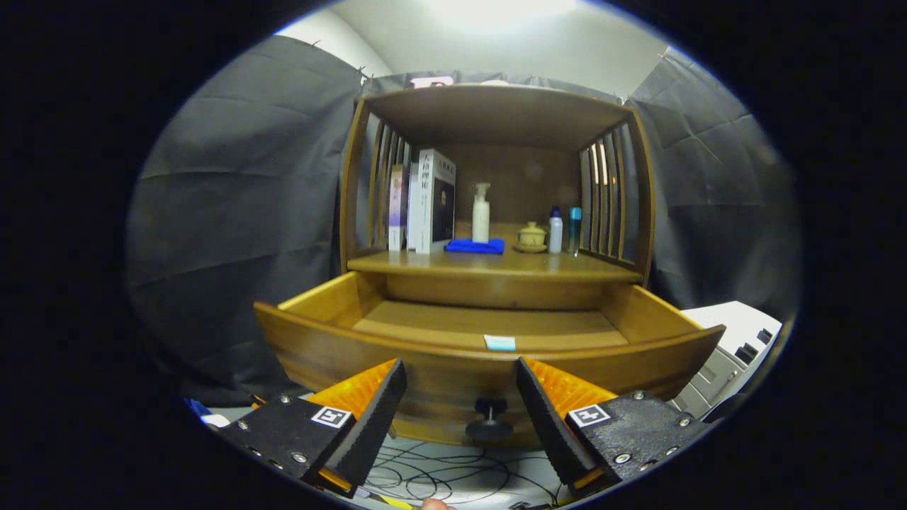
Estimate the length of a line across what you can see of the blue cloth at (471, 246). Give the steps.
Real size: about 13.8 cm
Opposite edges: (446, 246), (504, 246)
Size in the image = 504 - 446 = 58 px
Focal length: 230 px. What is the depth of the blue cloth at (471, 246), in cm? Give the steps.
Depth = focal length * real size / size in the image = 230 * 13.8 / 58 = 54.7 cm
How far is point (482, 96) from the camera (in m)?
0.330
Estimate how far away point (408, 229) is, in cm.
54.5
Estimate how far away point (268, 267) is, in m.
0.688
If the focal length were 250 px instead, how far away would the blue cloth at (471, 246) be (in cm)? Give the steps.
Depth = focal length * real size / size in the image = 250 * 13.8 / 58 = 59.5 cm
